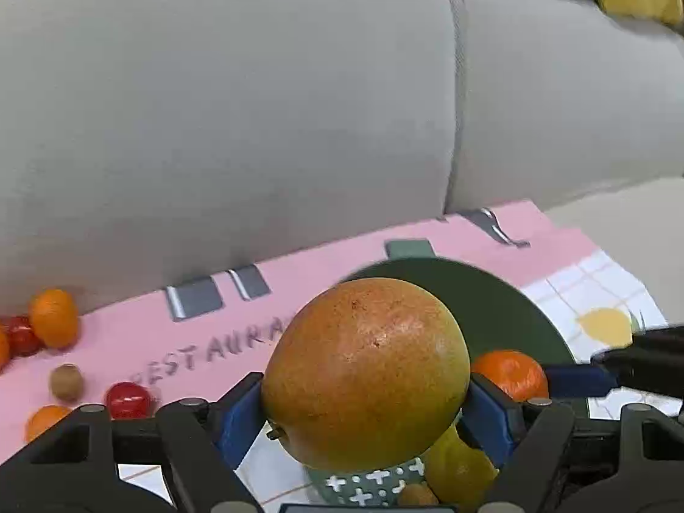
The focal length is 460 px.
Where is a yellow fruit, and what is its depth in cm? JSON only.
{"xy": [365, 381], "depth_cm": 10.8}
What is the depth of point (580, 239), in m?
0.46
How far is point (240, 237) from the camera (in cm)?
36.4
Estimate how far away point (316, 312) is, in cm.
12.1
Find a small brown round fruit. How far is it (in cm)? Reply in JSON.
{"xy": [67, 384], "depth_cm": 24.9}
